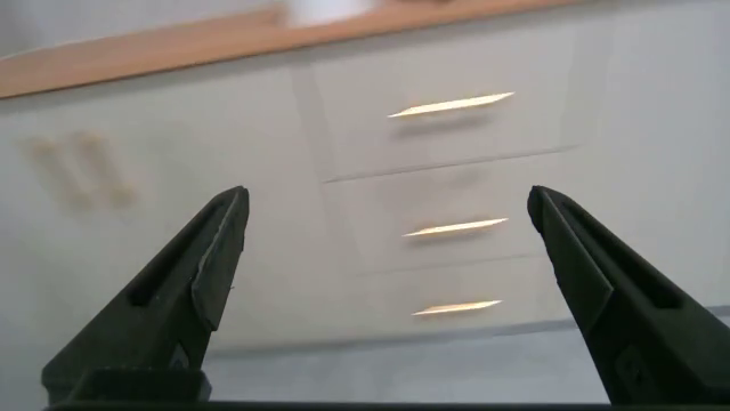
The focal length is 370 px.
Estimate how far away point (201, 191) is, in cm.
63.0
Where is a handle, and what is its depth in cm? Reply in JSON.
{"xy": [468, 103], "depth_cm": 52.3}
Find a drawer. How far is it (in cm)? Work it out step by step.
Pixel: (528, 56)
Edge pixels: (323, 111), (600, 74)
Apparent size = √((600 - 323)² + (111 - 74)²) = 279 px
True size ≈ 38.4 cm
Depth = focal length · true size / apparent size = 370 · 38.4 / 279 = 50.9 cm
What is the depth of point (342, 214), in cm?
64.7
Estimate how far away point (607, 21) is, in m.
0.461
